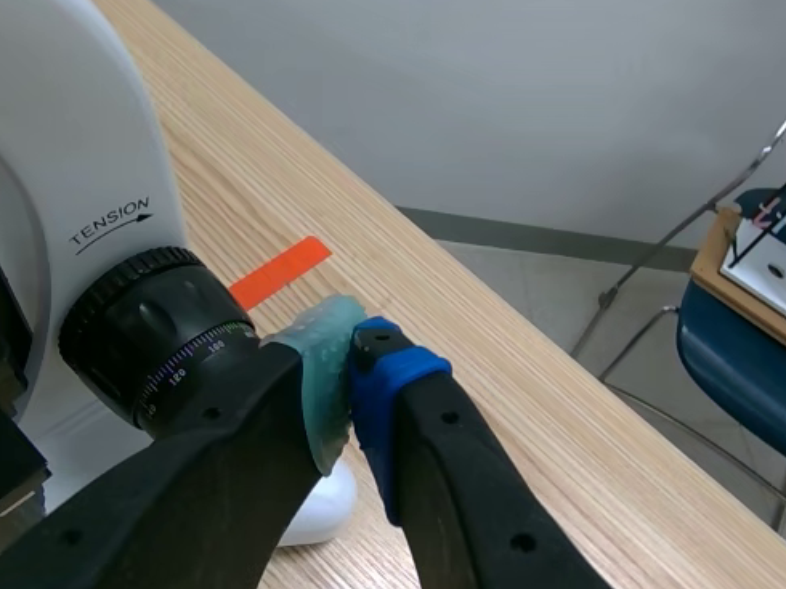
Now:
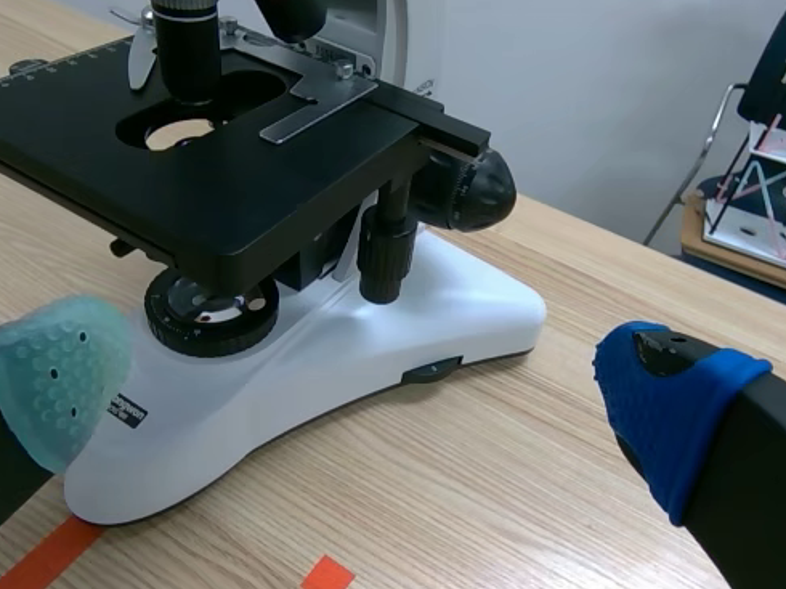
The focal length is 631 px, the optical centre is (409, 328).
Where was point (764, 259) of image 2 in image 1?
[782, 311]
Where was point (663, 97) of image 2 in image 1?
[734, 76]
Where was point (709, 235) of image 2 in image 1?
[728, 268]
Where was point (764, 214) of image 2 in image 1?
out of view
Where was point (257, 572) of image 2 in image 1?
out of view
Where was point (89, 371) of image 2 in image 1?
on the gripper
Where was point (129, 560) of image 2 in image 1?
out of view
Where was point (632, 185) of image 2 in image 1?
[672, 169]
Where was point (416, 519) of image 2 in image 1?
out of view
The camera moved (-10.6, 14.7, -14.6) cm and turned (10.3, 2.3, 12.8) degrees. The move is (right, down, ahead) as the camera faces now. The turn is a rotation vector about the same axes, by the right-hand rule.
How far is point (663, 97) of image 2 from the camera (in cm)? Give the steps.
Match in image 1: (734, 76)
Lens distortion: small
Corrected for the turn = (734, 76) rotated by (-10.3, -2.3, -12.8) degrees = (638, 146)
Shift in y = 146 - 97 = 49 px
Pixels from centre = 146 - 328 = -182 px
Depth = (focal length · move down - pixels from centre · move ahead) / shift = (631 · 14.7 - (-182) · (-14.6)) / 49 = (9275.7 - 2657.2) / 49 = 6618.5 / 49 = 135.1 cm
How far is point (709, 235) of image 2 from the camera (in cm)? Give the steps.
Match in image 1: (728, 268)
Lens distortion: small
Corrected for the turn = (728, 268) rotated by (-10.3, -2.3, -12.8) degrees = (686, 316)
Shift in y = 316 - 235 = 81 px
Pixels from centre = 316 - 328 = -12 px
Depth = (focal length · move down - pixels from centre · move ahead) / shift = (631 · 14.7 - (-12) · (-14.6)) / 81 = (9275.7 - 175.2) / 81 = 9100.5 / 81 = 112.4 cm
